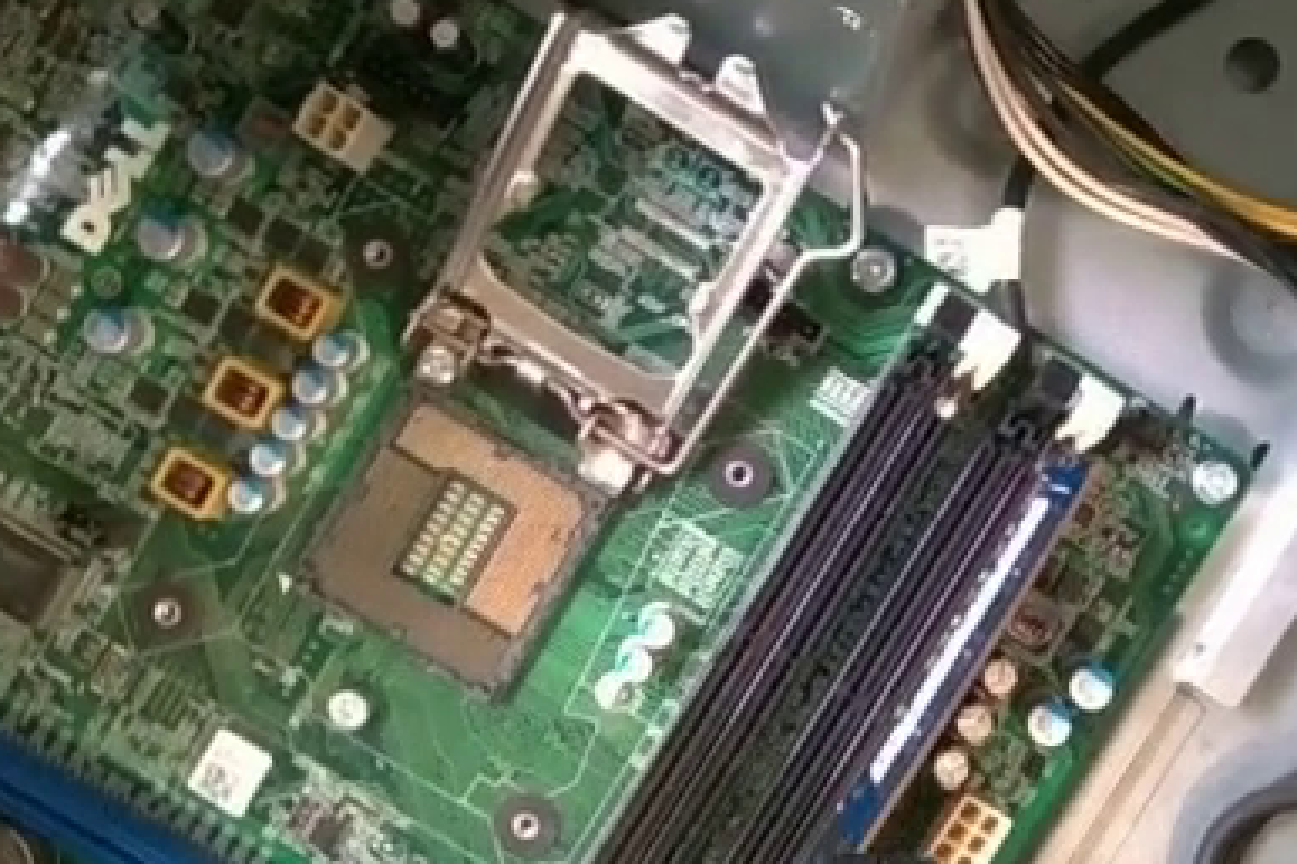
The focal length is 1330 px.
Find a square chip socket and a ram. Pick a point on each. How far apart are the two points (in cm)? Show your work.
Square chip socket: at (465, 522), depth ≈ 23.8 cm
Ram: at (959, 640), depth ≈ 22.1 cm
Offset across the image ≈ 8.8 cm
Depth offset = 23.8 − 22.1 = 1.7 cm
Straight-line distance = √(offset across the image² + depth offset²) = √(8.8² + 1.7²) = 9.0 cm
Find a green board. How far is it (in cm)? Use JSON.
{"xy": [216, 317], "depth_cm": 23.5}
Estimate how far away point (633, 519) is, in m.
0.240
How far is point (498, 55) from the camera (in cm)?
23.4
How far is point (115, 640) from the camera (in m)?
0.239
